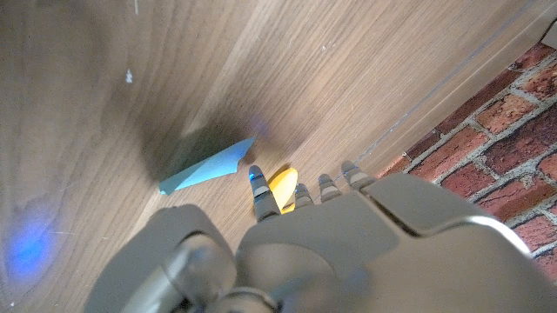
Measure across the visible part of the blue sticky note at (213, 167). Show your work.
Physical span ≈ 8.9 cm
Edge pixels: (163, 194), (246, 151)
Span in the image = √((246 − 163)² + (194 − 151)²) = 93 px
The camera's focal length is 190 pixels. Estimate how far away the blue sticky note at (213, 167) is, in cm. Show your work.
Depth = focal length × physical span ÷ span in the image = 190 × 8.9 ÷ 93 = 18.2 cm
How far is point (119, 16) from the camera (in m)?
0.089
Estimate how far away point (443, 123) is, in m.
0.521
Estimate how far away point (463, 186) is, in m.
0.462
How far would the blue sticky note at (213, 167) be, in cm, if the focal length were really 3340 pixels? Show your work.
Depth = focal length × physical span ÷ span in the image = 3340 × 8.9 ÷ 93 = 319.6 cm
